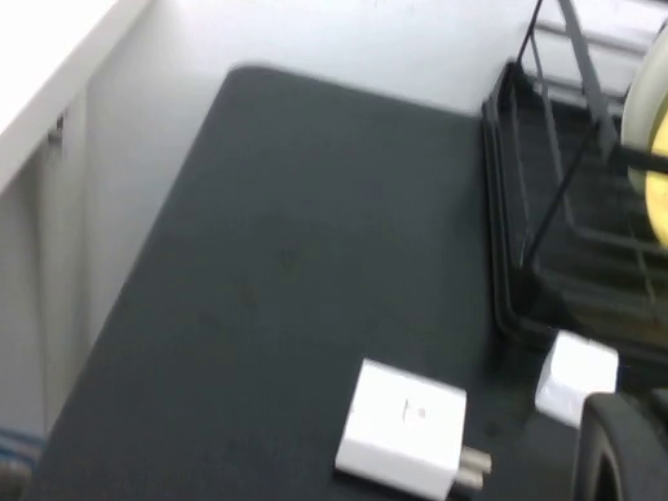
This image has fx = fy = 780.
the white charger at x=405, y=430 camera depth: 14 in.
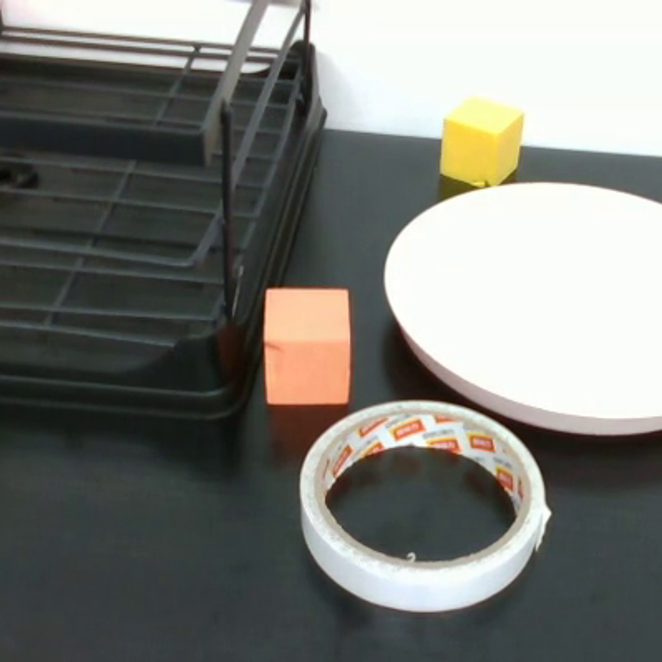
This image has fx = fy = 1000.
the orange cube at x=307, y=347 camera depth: 17 in.
